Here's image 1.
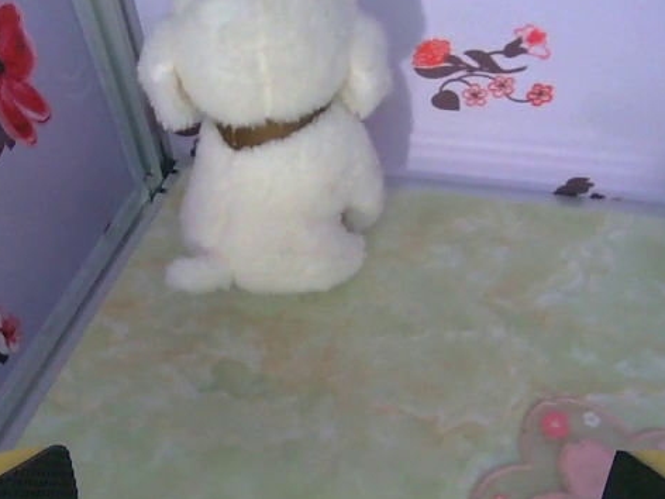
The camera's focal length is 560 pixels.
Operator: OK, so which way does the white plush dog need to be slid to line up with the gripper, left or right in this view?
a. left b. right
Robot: b.
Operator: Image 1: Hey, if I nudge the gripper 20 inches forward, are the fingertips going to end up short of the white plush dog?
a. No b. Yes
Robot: a.
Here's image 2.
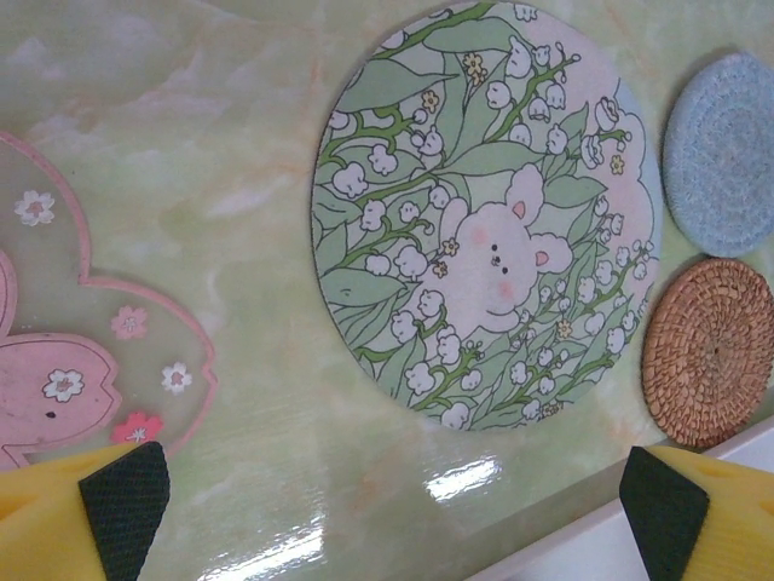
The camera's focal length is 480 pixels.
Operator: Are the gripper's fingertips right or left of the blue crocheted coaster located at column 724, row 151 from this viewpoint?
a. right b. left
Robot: b.
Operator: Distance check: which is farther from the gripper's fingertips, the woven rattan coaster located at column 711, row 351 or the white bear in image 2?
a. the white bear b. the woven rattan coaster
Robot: b.
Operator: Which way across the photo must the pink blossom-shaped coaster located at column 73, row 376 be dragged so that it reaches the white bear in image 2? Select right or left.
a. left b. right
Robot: b.
